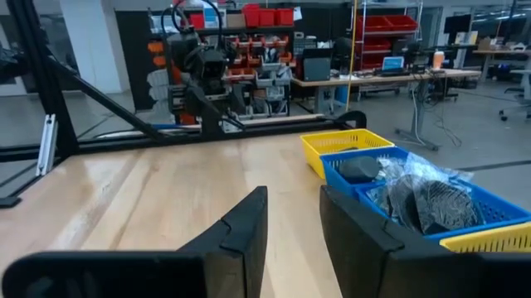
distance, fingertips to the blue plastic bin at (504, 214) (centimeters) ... 33.3
